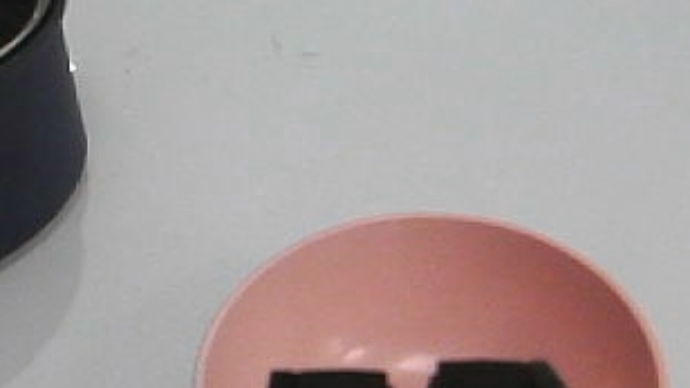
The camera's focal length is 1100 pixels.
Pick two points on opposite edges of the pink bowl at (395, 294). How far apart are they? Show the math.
Actual size ≈ 13.4 cm
Edge pixels: (202, 345), (654, 343)
Size in the image = √((654 − 202)² + (345 − 343)²) = 452 px
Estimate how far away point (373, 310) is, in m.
0.374
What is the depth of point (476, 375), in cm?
10.7
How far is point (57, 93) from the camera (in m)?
0.438
